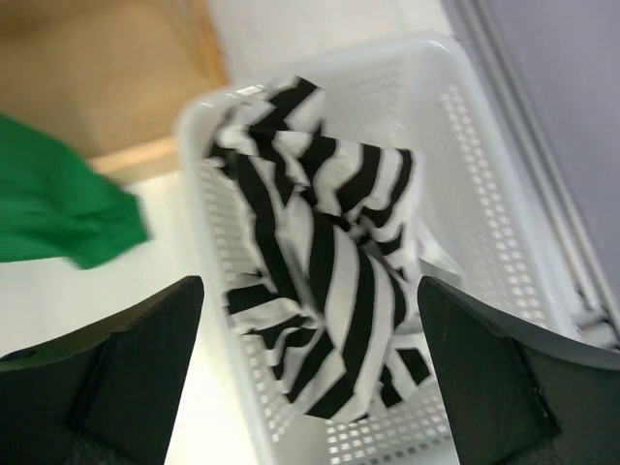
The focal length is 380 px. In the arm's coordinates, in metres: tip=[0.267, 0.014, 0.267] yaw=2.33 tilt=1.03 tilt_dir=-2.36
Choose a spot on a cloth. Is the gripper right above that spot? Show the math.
Cloth: pixel (61, 210)
Where the gripper would land: (318, 290)
Offset right in the picture ≈ -0.254 m
Offset up in the picture ≈ 0.081 m
Picture right, in the arm's axes = (cos(yaw), sin(yaw)) = (cos(2.33), sin(2.33)) = (-0.688, 0.725)
Picture up, in the arm's axes = (-sin(yaw), cos(yaw)) = (-0.725, -0.688)
Move = offset right * picture right + offset up * picture up = -0.254 * (-0.688, 0.725) + 0.081 * (-0.725, -0.688) = (0.116, -0.240) m
New position = tip + move = (0.267, 0.014) + (0.116, -0.240) = (0.383, -0.226) m
Distance to move = sqrt(0.116^2 + (-0.240)^2) = 0.267 m
Lined up (within 0.02 m)? 0.267 >= 0.02, so no
